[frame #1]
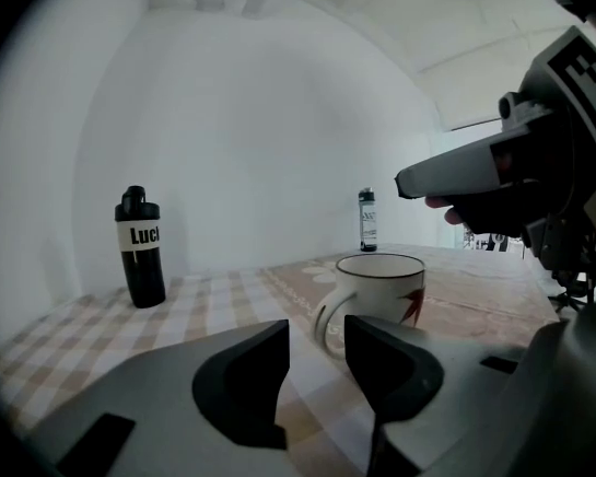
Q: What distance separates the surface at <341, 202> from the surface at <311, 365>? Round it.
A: roughly 0.61 m
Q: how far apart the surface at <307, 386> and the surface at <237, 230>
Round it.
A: roughly 0.44 m
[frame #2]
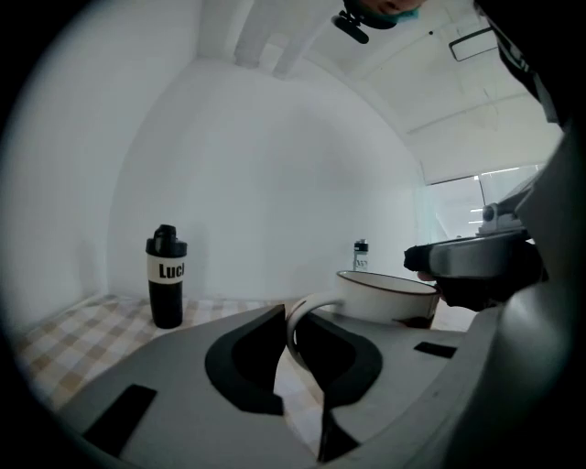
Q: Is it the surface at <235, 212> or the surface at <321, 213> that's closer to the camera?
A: the surface at <235, 212>
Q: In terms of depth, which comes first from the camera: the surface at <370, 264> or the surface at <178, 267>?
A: the surface at <178, 267>
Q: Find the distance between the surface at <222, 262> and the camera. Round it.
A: roughly 0.42 m
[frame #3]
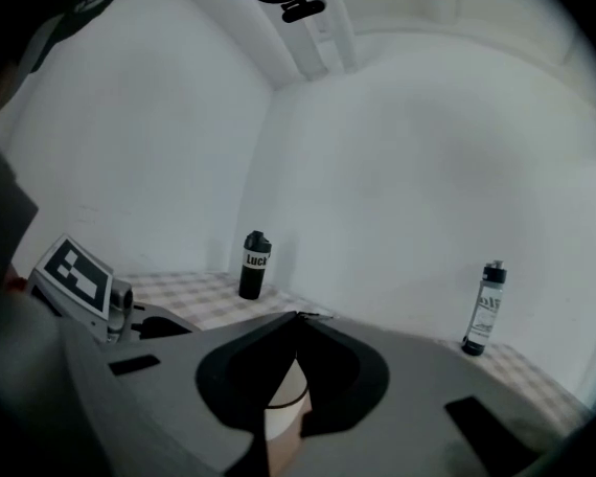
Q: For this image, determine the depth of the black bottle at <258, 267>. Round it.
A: roughly 0.47 m
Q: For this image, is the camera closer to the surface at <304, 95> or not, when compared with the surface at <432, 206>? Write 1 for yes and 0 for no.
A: 0
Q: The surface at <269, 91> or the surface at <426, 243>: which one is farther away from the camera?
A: the surface at <269, 91>
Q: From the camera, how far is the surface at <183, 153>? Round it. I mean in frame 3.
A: roughly 0.48 m
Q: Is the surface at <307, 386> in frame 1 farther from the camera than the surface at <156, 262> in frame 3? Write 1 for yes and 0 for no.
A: 0
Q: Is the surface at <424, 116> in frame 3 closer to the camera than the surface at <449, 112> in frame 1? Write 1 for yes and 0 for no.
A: 1
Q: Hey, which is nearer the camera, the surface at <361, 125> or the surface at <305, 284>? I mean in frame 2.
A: the surface at <305, 284>
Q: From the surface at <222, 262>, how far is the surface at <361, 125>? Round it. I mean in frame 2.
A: roughly 1.26 m
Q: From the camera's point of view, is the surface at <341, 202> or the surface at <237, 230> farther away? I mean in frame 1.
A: the surface at <341, 202>
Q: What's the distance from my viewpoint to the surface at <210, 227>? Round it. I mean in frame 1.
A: roughly 0.45 m
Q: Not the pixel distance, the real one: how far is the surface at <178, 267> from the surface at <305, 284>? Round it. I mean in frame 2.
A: roughly 0.45 m
